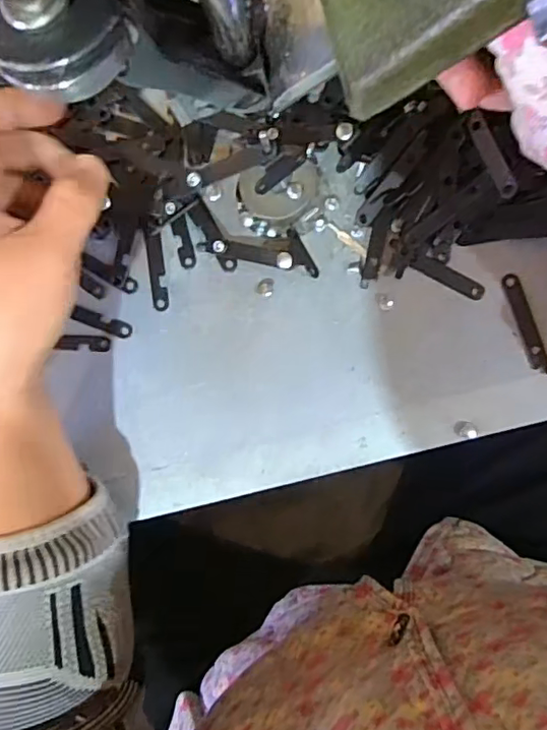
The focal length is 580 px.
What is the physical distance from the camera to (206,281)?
1.030 ft

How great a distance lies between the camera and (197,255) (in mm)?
314

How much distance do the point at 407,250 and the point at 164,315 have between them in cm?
13.3

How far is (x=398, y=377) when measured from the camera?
0.994ft

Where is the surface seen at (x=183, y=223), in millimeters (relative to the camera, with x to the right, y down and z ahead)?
(-49, -77, 315)

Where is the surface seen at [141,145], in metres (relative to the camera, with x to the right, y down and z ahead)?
(-0.071, -0.118, 0.314)

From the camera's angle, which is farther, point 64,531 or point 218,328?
point 218,328

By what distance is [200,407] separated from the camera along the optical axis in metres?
0.315

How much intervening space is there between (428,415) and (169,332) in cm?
14.5

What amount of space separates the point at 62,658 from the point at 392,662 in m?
0.156

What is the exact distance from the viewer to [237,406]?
0.314 m

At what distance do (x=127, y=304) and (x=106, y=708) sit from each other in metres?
0.208

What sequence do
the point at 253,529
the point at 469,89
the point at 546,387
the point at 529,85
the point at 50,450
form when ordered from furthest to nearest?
the point at 253,529, the point at 546,387, the point at 50,450, the point at 469,89, the point at 529,85

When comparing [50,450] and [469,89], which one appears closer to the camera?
[469,89]

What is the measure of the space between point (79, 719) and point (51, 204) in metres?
0.238

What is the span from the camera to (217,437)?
1.030 feet

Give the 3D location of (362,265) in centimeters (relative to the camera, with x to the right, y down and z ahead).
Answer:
(4.6, -5.2, 30.3)

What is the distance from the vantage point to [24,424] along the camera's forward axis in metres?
0.250

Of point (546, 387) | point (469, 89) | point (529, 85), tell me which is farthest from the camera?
point (546, 387)

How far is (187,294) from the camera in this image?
12.44 inches

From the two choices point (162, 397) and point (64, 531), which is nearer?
point (64, 531)

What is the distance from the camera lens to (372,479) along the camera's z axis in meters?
0.610

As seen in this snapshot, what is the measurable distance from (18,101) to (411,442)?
243mm
